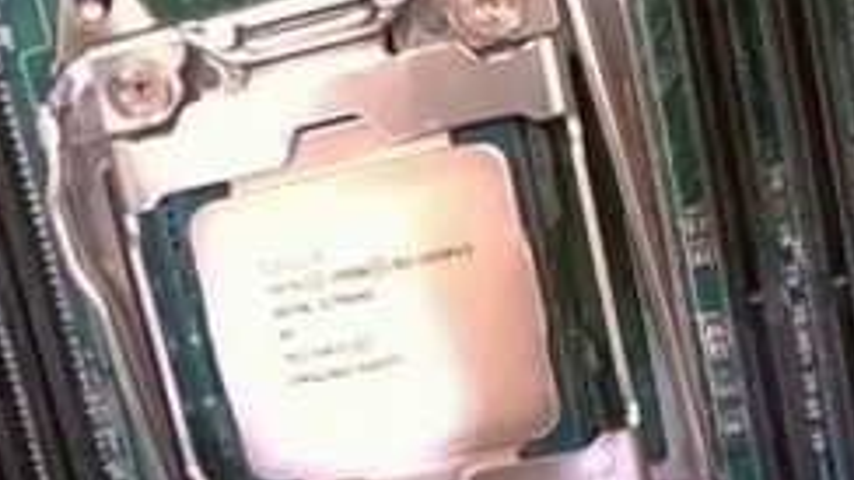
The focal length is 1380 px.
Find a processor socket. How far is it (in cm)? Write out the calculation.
Location: (358, 215)
Edges: (108, 351), (670, 233)
Apparent size = sqrt((670 - 108)^2 + (351 - 233)^2) = 574 px
Real size ≈ 7.6 cm
Distance from the camera = focal length * real size / apparent size = 1380 * 7.6 / 574 = 18.3 cm
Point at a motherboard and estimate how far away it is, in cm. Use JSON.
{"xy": [684, 155], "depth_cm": 17.0}
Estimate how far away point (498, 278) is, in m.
0.172
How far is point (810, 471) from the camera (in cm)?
17.5
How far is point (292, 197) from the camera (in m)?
0.175
